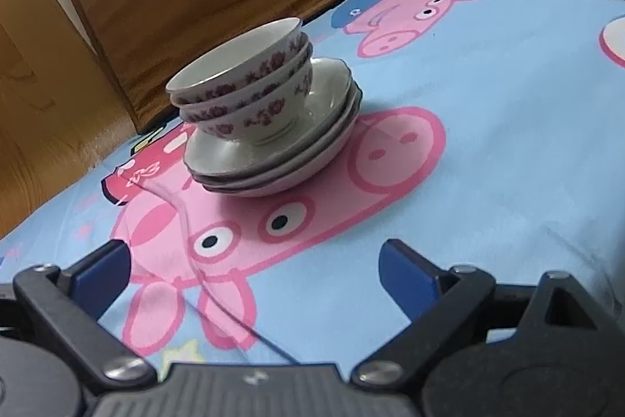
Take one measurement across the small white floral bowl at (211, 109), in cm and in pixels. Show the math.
Actual span ≈ 8.0 cm
Edges: (186, 121), (312, 52)
Span in pixels = √((312 - 186)² + (121 - 52)²) = 144 px
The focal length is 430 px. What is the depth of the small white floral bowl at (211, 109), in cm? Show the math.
Depth = focal length × actual span / span in pixels = 430 × 8.0 / 144 = 23.9 cm
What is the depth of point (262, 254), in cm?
21.1
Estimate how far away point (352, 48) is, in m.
0.372
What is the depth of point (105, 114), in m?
0.613
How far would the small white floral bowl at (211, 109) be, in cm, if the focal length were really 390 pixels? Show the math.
Depth = focal length × actual span / span in pixels = 390 × 8.0 / 144 = 21.7 cm
